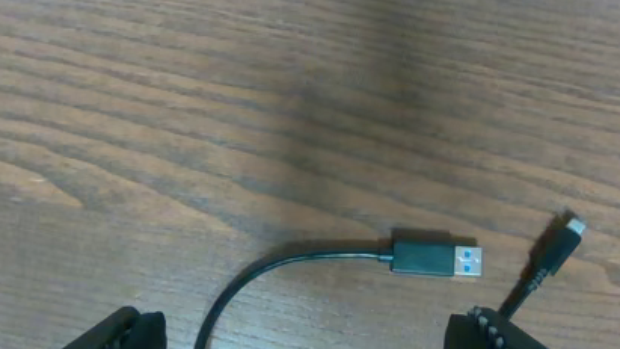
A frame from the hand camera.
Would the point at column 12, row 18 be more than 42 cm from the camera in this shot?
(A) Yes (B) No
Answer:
B
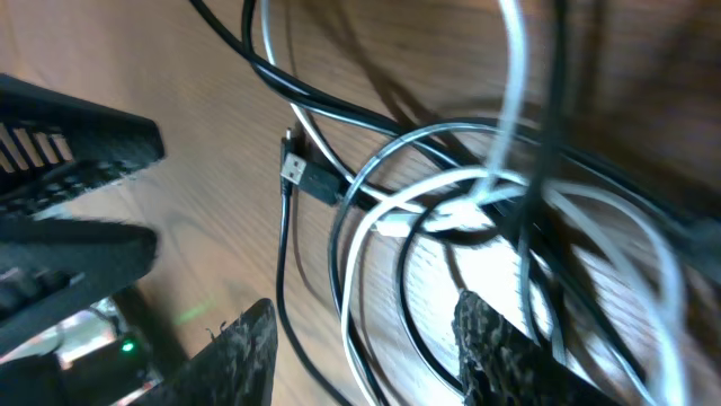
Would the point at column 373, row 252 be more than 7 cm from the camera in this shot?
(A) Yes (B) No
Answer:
A
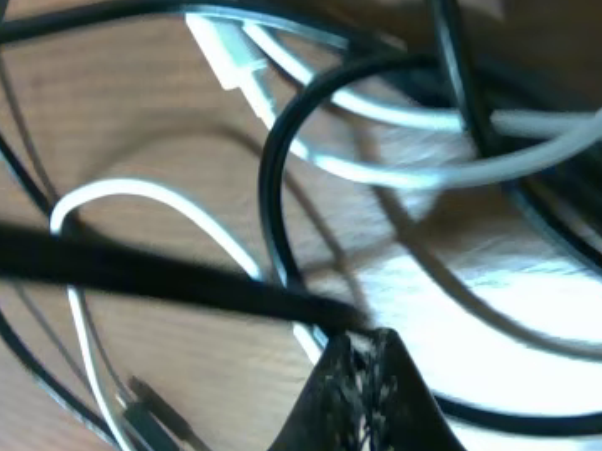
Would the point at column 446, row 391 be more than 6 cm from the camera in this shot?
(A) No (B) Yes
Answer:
B
